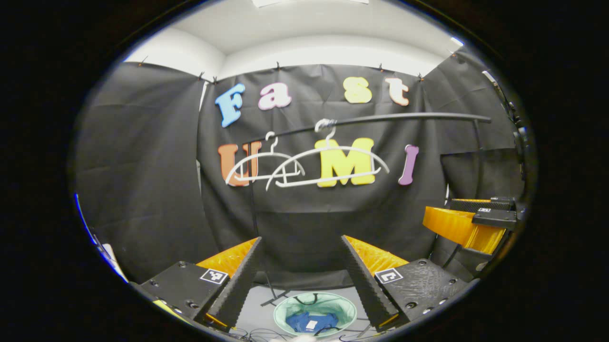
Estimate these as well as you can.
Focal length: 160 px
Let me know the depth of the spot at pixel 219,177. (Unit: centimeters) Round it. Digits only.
87
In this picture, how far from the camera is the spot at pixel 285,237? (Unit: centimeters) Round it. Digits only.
86
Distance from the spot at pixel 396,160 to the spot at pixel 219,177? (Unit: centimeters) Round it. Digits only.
109
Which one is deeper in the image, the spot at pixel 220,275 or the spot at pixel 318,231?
spot at pixel 318,231
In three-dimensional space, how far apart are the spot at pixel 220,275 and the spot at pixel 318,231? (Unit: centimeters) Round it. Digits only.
86
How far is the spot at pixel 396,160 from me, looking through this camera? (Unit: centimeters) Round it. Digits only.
78
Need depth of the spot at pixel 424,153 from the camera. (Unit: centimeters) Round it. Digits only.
71
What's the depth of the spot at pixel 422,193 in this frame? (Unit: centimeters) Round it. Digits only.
73
